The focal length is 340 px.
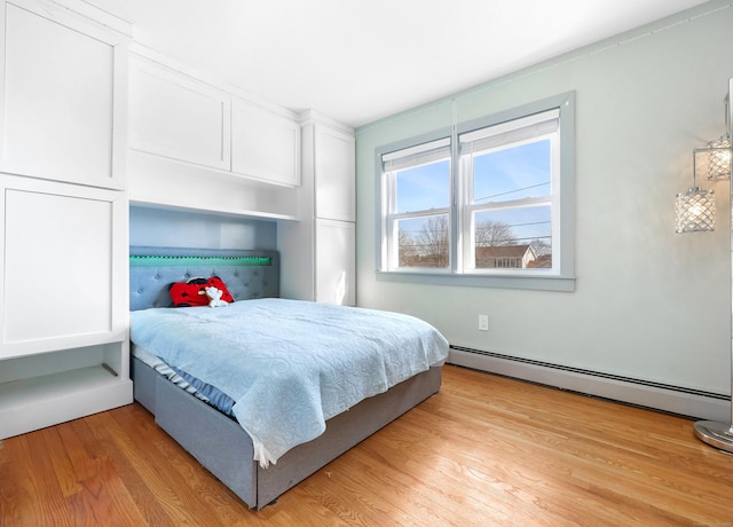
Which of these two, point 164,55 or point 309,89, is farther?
point 309,89

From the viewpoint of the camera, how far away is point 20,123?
1833 mm

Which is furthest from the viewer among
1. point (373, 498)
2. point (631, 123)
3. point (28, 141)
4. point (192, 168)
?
point (192, 168)

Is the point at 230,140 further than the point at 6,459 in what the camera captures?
Yes

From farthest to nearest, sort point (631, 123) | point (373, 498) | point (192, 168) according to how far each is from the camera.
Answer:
point (192, 168), point (631, 123), point (373, 498)

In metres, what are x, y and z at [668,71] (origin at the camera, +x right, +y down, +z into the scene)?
(1.86, -1.19, 2.09)

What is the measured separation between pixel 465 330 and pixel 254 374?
2.12 metres

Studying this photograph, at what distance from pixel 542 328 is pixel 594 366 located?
40 centimetres

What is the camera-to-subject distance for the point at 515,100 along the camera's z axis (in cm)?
271

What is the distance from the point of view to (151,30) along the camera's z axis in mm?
2244

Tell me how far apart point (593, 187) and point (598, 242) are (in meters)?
0.39

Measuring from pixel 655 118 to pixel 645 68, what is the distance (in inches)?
13.4

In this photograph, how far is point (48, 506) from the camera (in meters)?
1.29

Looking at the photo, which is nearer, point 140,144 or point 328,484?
point 328,484

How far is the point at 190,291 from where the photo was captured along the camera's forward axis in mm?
2814

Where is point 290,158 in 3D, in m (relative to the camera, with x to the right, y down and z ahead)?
(-0.77, -1.06, 3.43)

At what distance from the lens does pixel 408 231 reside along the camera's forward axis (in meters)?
3.53

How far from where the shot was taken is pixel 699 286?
2.01 metres

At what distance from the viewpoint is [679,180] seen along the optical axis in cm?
206

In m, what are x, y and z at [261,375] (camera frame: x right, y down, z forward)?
(-0.41, 0.44, 1.32)

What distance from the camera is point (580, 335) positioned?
241 centimetres

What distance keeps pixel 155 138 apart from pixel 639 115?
3.37m

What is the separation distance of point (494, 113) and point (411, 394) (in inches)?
91.0
